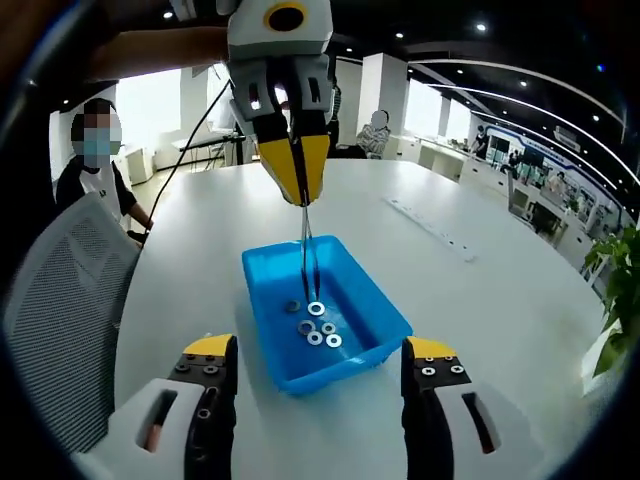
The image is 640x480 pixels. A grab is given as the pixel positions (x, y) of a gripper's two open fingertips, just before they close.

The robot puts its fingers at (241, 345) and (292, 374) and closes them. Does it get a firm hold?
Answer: No

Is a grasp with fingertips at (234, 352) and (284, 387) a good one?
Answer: No

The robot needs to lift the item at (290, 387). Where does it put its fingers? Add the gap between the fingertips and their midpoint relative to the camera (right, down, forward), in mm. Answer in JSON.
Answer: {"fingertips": [[284, 240], [318, 231]], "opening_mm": 31, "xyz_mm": [-15, -8, 170]}

